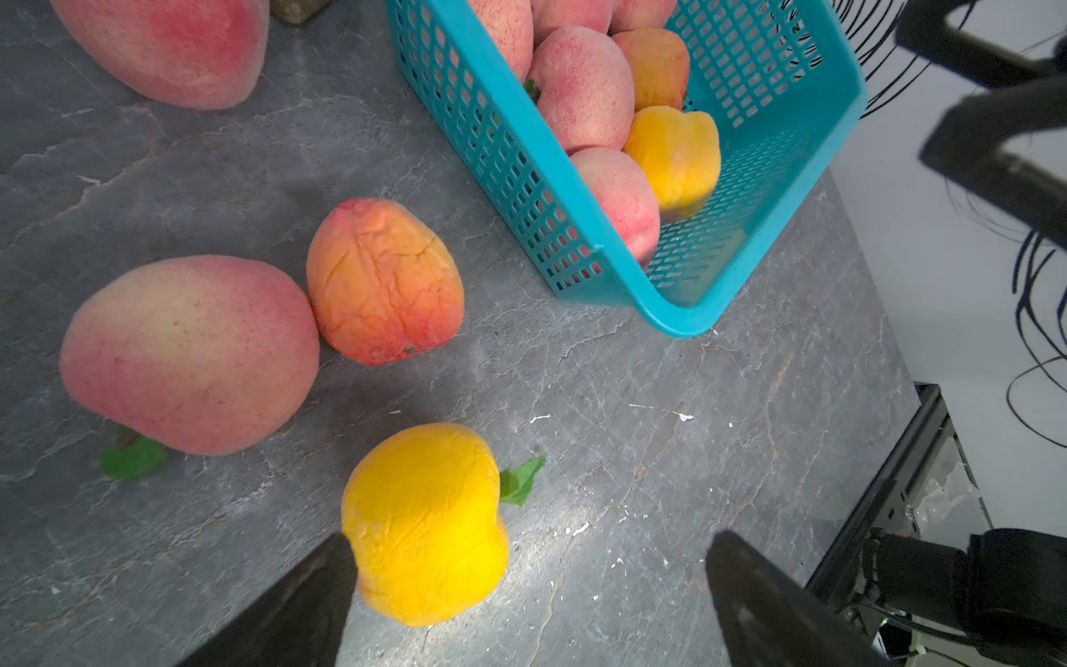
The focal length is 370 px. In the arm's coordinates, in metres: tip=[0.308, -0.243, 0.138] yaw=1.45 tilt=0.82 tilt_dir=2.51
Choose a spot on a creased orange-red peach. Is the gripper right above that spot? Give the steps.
Creased orange-red peach: at (383, 274)
Where the gripper would land: (461, 506)
Offset right in the picture ≈ -0.035 m
Offset up in the picture ≈ 0.086 m
Picture right, in the arm's axes = (cos(yaw), sin(yaw)) = (cos(1.45), sin(1.45)) = (0.121, 0.993)
Picture up, in the arm's axes = (-sin(yaw), cos(yaw)) = (-0.993, 0.121)
Move = offset right · picture right + offset up · picture up = -0.035 · (0.121, 0.993) + 0.086 · (-0.993, 0.121) = (-0.090, -0.024) m
Goal = tip + move = (0.308, -0.243) + (-0.090, -0.024) = (0.218, -0.267) m
Distance to move = √((-0.090)² + (-0.024)²) = 0.093 m
Lined up (within 0.02 m)? 0.093 ≥ 0.02, so no
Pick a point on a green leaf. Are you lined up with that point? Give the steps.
Green leaf: at (135, 454)
Where the gripper would land: (461, 506)
Offset right in the picture ≈ -0.118 m
Offset up in the picture ≈ 0.018 m
Picture right, in the arm's axes = (cos(yaw), sin(yaw)) = (cos(1.45), sin(1.45)) = (0.121, 0.993)
Picture up, in the arm's axes = (-sin(yaw), cos(yaw)) = (-0.993, 0.121)
Move = offset right · picture right + offset up · picture up = -0.118 · (0.121, 0.993) + 0.018 · (-0.993, 0.121) = (-0.032, -0.115) m
Goal = tip + move = (0.308, -0.243) + (-0.032, -0.115) = (0.276, -0.358) m
Distance to move = √((-0.032)² + (-0.115)²) = 0.119 m
Lined up (within 0.02 m)? 0.119 ≥ 0.02, so no
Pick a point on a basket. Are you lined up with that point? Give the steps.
Basket: at (776, 77)
Where the gripper would land: (461, 506)
Offset right in the picture ≈ 0.288 m
Offset up in the picture ≈ 0.325 m
Picture right, in the arm's axes = (cos(yaw), sin(yaw)) = (cos(1.45), sin(1.45)) = (0.121, 0.993)
Picture up, in the arm's axes = (-sin(yaw), cos(yaw)) = (-0.993, 0.121)
Move = offset right · picture right + offset up · picture up = 0.288 · (0.121, 0.993) + 0.325 · (-0.993, 0.121) = (-0.288, 0.325) m
Goal = tip + move = (0.308, -0.243) + (-0.288, 0.325) = (0.020, 0.082) m
Distance to move = √((-0.288)² + 0.325²) = 0.434 m
Lined up (within 0.02 m)? 0.434 ≥ 0.02, so no
